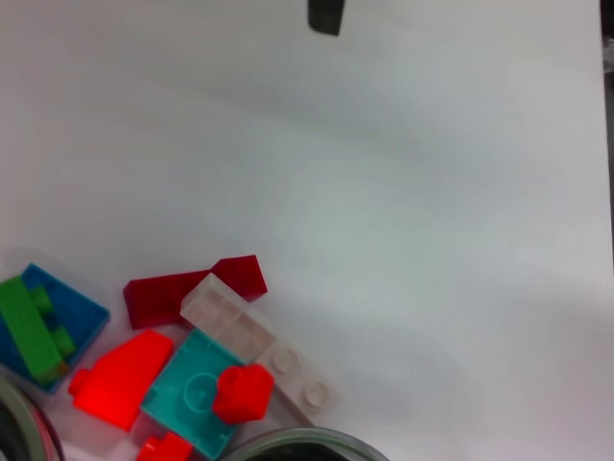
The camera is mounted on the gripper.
estimated depth of the surface at (x=310, y=44)	10.9 inches
camera depth of the surface at (x=27, y=383)	7.5 inches
line length the surface at (x=424, y=203) to the surface at (x=372, y=240)	1.3 inches
Euclidean the surface at (x=451, y=150)–the surface at (x=310, y=44)	3.3 inches
farther target (the surface at (x=372, y=240), the surface at (x=44, y=269))	the surface at (x=372, y=240)
the surface at (x=44, y=269) distance from the surface at (x=27, y=383)	1.6 inches
depth reading for the surface at (x=579, y=287)	10.3 inches
